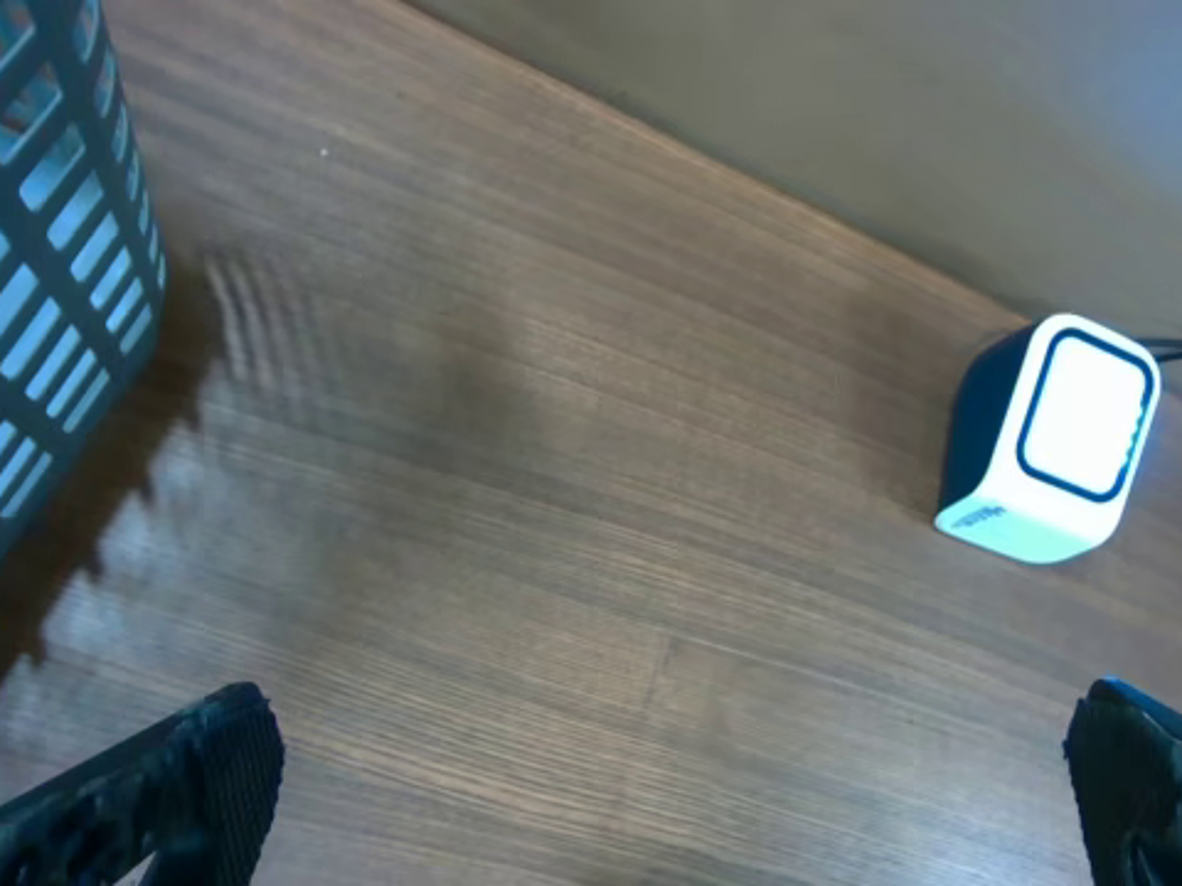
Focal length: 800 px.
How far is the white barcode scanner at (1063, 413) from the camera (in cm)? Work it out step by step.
Actual span ≈ 13.8 cm
Edges: (983, 545), (1114, 331)
Apparent span = √((1114 − 983)² + (545 − 331)²) = 251 px
Depth = focal length × actual span / apparent span = 800 × 13.8 / 251 = 44.0 cm
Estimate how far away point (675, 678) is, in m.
0.398
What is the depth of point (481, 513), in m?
0.391
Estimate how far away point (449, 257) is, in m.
0.423
